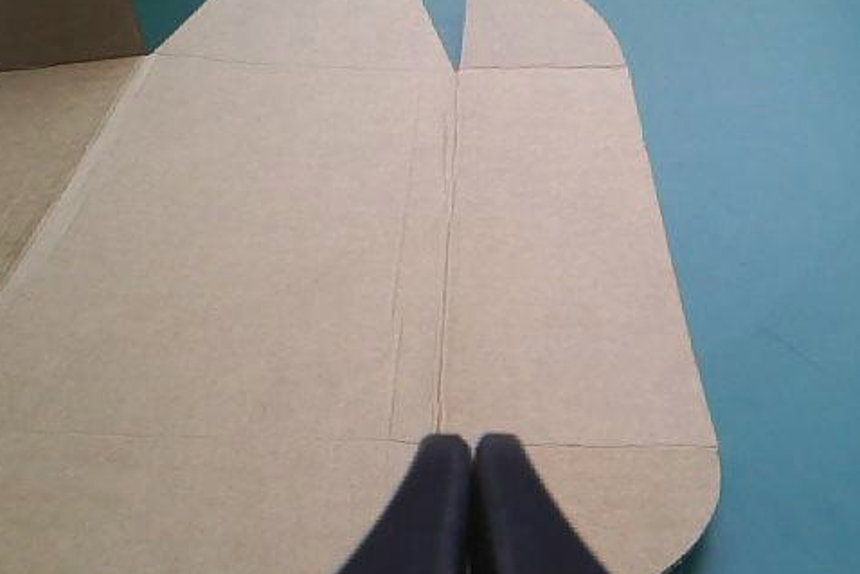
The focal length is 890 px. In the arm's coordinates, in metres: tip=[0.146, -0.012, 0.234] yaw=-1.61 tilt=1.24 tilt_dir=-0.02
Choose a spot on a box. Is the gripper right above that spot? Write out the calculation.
Box: pixel (249, 234)
Spot straight below the gripper: below the image
Error right in the image ≈ -0.091 m
Error up in the image ≈ 0.207 m
Image right, in the arm's axes = (cos(yaw), sin(yaw)) = (cos(-1.61), sin(-1.61)) = (-0.039, -0.999)
Image up, in the arm's axes = (-sin(yaw), cos(yaw)) = (0.999, -0.039)
Move = error right × image right + error up × image up = -0.091 × (-0.039, -0.999) + 0.207 × (0.999, -0.039) = (0.210, 0.083) m
Goal = tip + move = (0.146, -0.012) + (0.210, 0.083) = (0.356, 0.071) m
Length of the move = √(0.210² + 0.083²) = 0.226 m
Lined up (within 0.02 m)? 0.226 ≥ 0.02, so no
